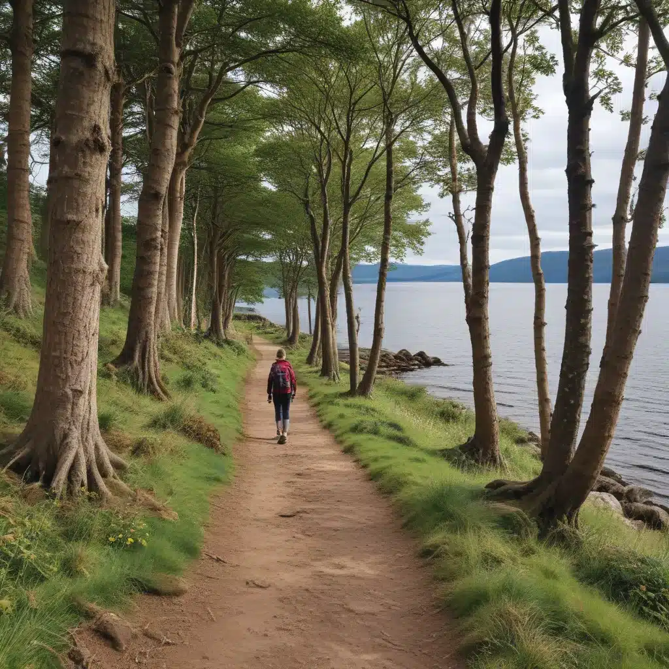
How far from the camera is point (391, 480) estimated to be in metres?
8.54

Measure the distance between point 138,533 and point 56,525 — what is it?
74cm

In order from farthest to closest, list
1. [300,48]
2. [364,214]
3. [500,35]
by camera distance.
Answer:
1. [364,214]
2. [300,48]
3. [500,35]

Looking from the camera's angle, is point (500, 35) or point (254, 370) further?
point (254, 370)

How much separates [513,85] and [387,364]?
30.4 metres

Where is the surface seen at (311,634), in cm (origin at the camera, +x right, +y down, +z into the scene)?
(-19, 252, 454)

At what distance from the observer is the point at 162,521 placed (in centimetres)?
591

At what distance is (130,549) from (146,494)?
3.84 feet

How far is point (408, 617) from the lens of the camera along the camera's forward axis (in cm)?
492

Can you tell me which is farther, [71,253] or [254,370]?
[254,370]

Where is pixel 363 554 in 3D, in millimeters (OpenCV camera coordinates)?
(335, 2531, 6223)

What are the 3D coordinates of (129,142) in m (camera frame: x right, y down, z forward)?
(-8.62, -8.07, 22.75)

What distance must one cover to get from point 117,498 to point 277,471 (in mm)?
3910

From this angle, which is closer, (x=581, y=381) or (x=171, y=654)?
(x=171, y=654)

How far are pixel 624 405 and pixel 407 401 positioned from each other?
12705mm

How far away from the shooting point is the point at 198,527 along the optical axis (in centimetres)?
633

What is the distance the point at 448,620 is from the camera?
4.80m

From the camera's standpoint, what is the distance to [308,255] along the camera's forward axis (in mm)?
36594

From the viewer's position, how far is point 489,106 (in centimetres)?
1438

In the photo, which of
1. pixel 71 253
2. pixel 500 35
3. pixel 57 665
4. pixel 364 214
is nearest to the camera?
pixel 57 665

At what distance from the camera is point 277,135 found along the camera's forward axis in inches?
894

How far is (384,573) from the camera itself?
18.9 feet

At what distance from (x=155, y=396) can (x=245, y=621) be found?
7017 millimetres
